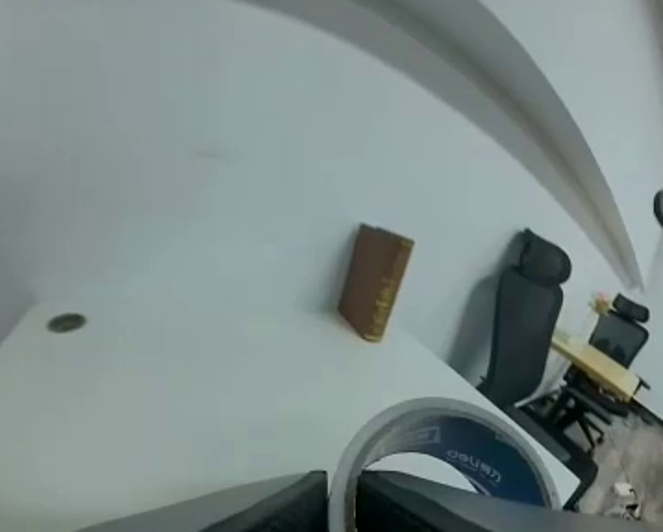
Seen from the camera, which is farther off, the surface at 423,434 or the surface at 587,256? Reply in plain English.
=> The surface at 587,256, I'd say.
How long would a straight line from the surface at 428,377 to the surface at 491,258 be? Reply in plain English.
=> The distance is about 648 mm.
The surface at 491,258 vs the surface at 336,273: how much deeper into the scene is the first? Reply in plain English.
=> That's about 264 mm.
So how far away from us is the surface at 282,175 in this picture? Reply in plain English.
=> It's about 560 mm away.
